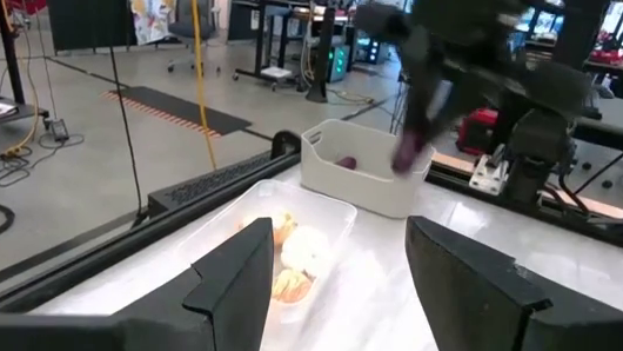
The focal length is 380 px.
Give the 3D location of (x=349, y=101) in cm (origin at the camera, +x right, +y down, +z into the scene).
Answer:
(41.0, -79.7, 414.2)

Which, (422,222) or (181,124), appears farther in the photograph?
(181,124)

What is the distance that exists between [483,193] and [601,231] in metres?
0.17

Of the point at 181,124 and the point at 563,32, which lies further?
the point at 181,124

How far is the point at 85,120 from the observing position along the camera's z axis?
2947 millimetres

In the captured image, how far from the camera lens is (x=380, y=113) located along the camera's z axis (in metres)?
3.89

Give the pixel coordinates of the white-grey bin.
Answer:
(364, 170)

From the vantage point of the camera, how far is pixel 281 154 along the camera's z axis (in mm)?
729

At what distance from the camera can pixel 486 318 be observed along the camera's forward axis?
0.222 ft

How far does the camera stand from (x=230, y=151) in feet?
9.05

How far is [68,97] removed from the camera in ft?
11.01

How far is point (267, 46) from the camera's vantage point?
4.54m

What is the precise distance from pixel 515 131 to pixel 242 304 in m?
0.62

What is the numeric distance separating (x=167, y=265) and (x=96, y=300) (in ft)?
0.25

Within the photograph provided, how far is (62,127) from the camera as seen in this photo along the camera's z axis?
2.71 m

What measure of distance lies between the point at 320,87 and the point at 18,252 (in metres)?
3.03

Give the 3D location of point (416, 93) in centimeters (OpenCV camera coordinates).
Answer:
(8.4, -6.5, 30.6)
